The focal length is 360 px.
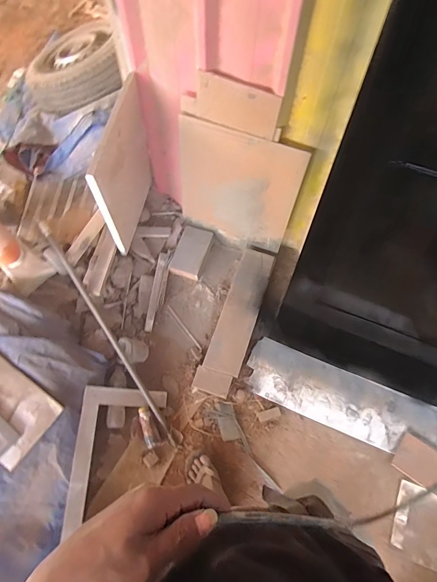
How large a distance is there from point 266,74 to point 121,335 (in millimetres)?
1064

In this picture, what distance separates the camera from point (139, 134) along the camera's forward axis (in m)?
1.328

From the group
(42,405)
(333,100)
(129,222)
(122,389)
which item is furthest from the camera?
(129,222)

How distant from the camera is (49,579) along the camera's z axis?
275 mm

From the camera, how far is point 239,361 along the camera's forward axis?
4.677 ft

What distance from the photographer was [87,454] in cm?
124.5

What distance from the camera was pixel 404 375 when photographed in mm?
1418

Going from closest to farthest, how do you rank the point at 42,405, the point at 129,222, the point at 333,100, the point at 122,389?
the point at 333,100, the point at 42,405, the point at 122,389, the point at 129,222

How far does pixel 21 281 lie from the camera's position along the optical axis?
145.2cm

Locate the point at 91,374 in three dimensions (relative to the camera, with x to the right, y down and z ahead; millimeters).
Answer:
(-468, 309, 1323)

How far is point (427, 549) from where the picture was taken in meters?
1.194

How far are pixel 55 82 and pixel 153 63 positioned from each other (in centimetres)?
68.2

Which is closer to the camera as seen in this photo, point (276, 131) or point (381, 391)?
point (276, 131)

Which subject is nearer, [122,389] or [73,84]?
[122,389]

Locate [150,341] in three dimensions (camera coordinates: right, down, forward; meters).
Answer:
(-0.281, 0.212, 1.496)

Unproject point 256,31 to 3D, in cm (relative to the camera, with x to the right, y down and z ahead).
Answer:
(10.2, -69.1, 96.2)

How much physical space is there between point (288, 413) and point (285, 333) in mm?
315

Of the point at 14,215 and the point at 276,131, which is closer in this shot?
the point at 276,131

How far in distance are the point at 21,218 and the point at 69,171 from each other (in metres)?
0.306

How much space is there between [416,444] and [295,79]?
1.293 meters

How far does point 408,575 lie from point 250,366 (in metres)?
0.822

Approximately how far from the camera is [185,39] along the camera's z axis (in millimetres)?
1076

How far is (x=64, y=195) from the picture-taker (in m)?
1.617
